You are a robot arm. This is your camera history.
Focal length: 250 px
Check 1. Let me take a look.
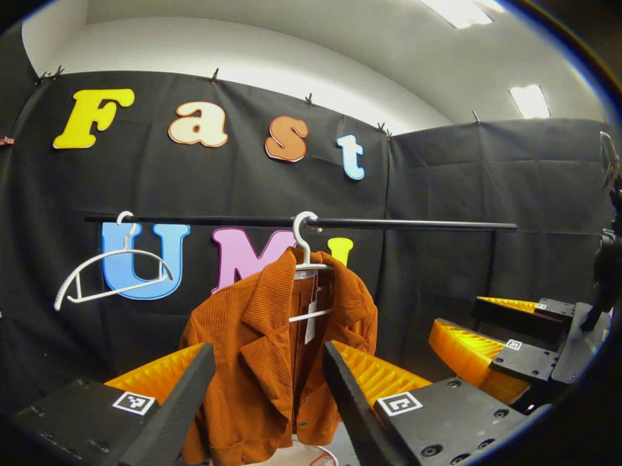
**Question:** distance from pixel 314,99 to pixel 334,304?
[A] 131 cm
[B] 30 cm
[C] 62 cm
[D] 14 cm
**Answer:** A

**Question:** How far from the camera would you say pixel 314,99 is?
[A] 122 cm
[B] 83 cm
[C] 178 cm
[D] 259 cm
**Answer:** A

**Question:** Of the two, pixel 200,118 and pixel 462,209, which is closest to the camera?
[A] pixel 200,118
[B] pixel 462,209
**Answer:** A

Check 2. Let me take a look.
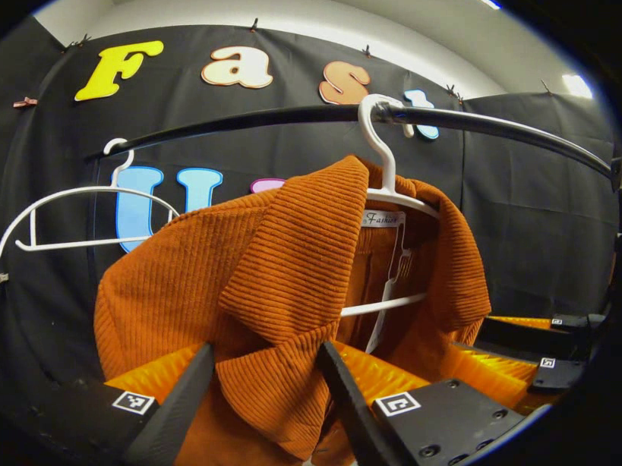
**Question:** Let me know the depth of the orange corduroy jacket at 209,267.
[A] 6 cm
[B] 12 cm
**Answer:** B

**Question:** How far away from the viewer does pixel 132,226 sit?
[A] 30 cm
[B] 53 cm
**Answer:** B

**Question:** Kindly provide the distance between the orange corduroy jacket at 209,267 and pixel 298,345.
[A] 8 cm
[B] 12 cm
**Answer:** A

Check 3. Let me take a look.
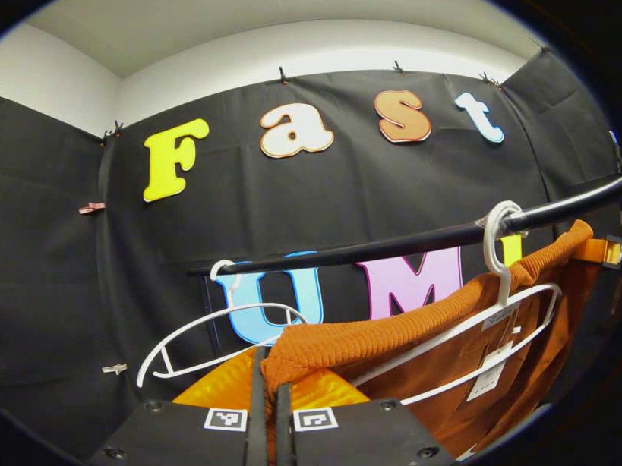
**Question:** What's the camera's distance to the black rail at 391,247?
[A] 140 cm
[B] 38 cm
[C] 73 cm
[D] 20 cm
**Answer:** D

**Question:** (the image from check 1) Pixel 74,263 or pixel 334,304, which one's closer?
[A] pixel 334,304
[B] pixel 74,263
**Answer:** A

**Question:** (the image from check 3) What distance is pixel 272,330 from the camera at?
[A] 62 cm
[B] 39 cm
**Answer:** A

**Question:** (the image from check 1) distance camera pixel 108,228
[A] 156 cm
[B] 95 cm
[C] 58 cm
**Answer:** C

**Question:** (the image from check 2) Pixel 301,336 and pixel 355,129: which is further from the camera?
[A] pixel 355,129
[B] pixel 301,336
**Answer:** A

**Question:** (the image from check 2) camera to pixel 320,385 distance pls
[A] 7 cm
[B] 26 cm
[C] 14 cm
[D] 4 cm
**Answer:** C

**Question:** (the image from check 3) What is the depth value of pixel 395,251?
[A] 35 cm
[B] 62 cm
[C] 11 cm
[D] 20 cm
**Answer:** D

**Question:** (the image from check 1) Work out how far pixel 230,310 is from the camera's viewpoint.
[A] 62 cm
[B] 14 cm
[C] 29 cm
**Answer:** C

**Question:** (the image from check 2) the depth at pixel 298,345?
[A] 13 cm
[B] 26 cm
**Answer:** A

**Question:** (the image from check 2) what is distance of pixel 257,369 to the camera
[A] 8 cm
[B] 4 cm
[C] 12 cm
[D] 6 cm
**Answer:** C

